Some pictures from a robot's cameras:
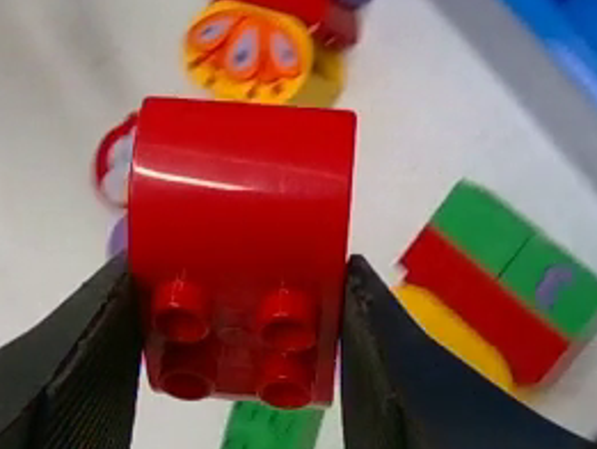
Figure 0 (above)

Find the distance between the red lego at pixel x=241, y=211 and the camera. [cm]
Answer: 12.9 cm, roughly.
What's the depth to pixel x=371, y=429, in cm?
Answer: Maybe 9.5 cm.
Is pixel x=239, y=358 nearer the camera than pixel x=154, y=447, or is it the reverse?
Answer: It's pixel x=239, y=358.
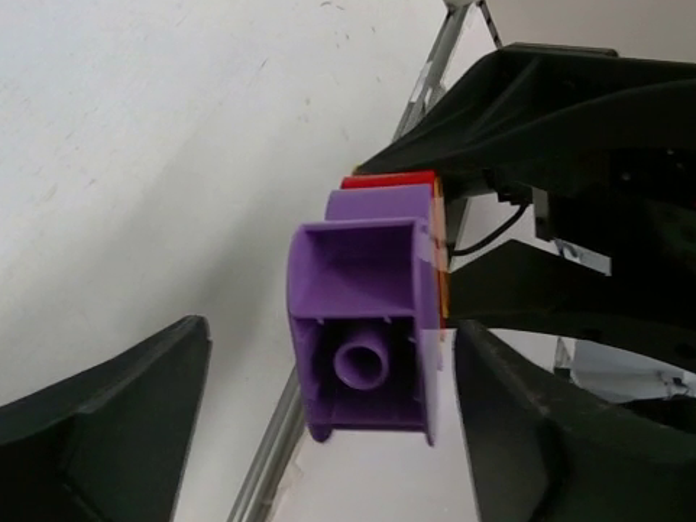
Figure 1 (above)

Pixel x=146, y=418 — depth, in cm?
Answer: 10.6 cm, roughly.
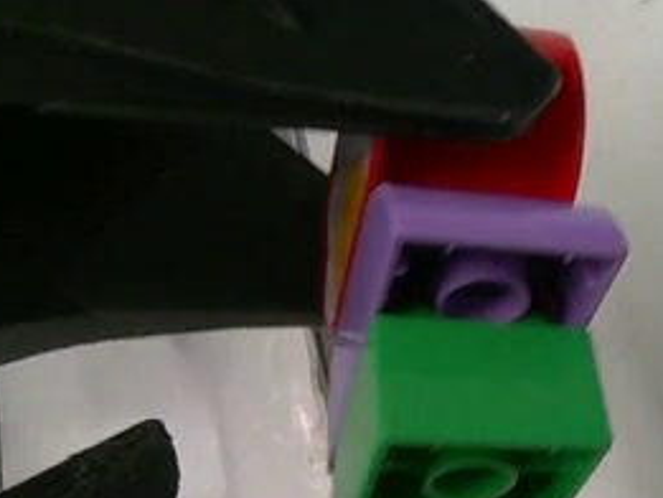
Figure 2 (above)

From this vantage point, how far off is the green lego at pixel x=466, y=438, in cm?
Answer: That's 12.6 cm.
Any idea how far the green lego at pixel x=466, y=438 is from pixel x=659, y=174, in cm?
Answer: Best guess: 22.3 cm.
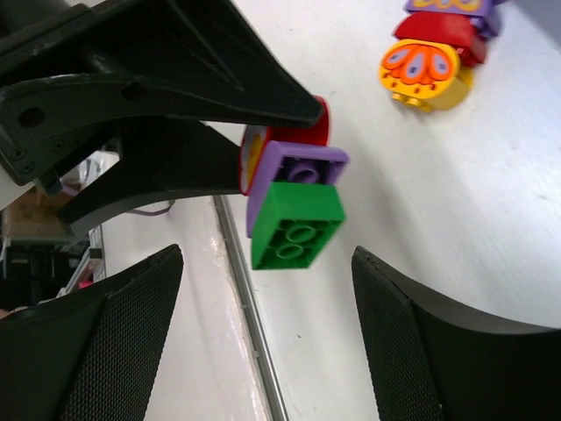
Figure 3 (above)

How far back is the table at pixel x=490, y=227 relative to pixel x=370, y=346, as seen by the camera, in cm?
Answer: The table at pixel x=490, y=227 is 11.3 cm farther back.
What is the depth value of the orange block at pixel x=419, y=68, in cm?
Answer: 24.4 cm or so.
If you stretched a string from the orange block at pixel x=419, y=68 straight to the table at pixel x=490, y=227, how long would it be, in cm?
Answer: Somewhere around 12.2 cm.
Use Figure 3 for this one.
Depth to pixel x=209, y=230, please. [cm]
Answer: Around 49.2 cm.
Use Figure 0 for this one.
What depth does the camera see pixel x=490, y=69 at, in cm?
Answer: I'd estimate 34.5 cm.
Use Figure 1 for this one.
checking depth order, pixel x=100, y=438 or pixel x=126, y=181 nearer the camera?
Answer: The closer one is pixel x=100, y=438.
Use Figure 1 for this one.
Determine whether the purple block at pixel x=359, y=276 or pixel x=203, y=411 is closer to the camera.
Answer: The purple block at pixel x=359, y=276.
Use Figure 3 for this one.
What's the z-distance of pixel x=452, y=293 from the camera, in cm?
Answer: 24.8 cm, roughly.
